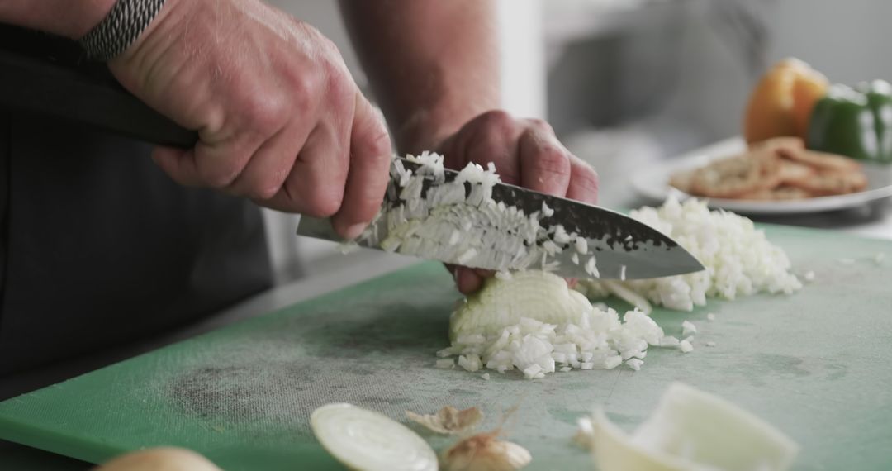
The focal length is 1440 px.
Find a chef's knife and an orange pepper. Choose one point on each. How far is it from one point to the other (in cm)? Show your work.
Chef's knife: pixel (582, 219), depth ≈ 72.2 cm
Orange pepper: pixel (783, 101), depth ≈ 112.4 cm
Gap across the image ≈ 21.7 cm
Depth gap = 112.4 − 72.2 = 40.2 cm
Total distance = √(gap across the image² + depth gap²) = √(21.7² + 40.2²) = 45.7 cm
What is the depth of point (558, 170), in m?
0.73
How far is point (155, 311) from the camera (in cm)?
81.0
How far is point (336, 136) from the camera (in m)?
0.67
